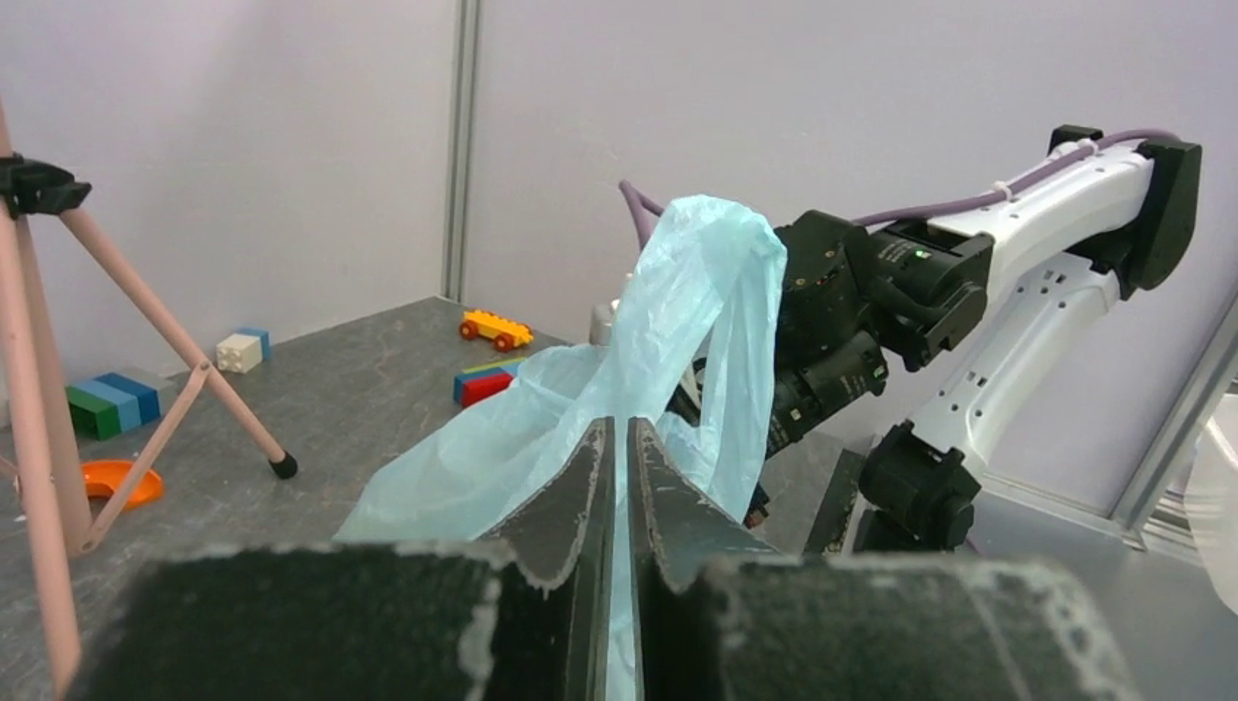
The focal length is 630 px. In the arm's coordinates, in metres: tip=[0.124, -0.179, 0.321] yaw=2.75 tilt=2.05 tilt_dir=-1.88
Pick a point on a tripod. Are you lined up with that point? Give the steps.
Tripod: pixel (40, 190)
Spot straight below the gripper: (620, 430)
Offset right in the image ≈ -0.327 m
Offset up in the image ≈ 0.229 m
Image right, in the arm's axes = (cos(yaw), sin(yaw)) = (cos(2.75), sin(2.75)) = (-0.924, 0.382)
Image up, in the arm's axes = (-sin(yaw), cos(yaw)) = (-0.382, -0.924)
Move = offset right × image right + offset up × image up = -0.327 × (-0.924, 0.382) + 0.229 × (-0.382, -0.924) = (0.215, -0.337) m
Target = tip + move = (0.124, -0.179) + (0.215, -0.337) = (0.339, -0.516) m
Distance to move = √(0.215² + (-0.337)²) = 0.400 m
Lined up (within 0.02 m)? 0.400 ≥ 0.02, so no
